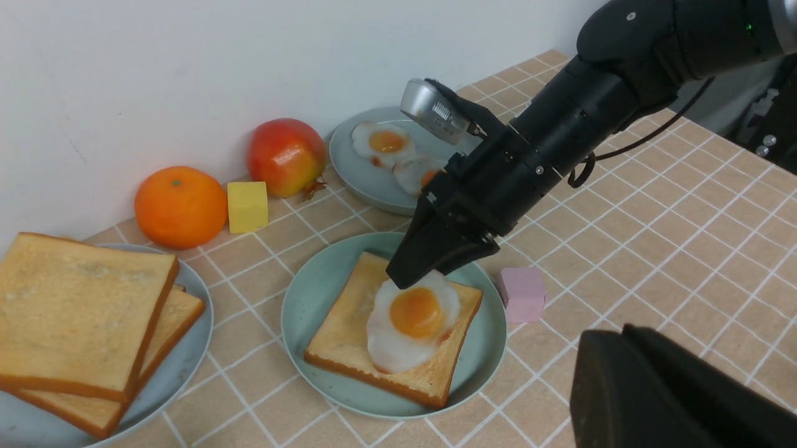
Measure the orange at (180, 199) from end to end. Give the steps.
Physical size ~ 7.6 cm
Opposite edges: (180, 166), (180, 249)
Size in the image = 249 - 166 = 83 px
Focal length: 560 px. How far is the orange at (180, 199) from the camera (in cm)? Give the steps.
Depth = focal length * physical size / size in the image = 560 * 7.6 / 83 = 51.3 cm
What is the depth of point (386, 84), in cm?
67.6
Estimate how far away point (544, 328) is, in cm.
49.7
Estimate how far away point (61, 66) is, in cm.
42.0
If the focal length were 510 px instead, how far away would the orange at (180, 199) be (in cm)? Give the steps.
Depth = focal length * physical size / size in the image = 510 * 7.6 / 83 = 46.7 cm
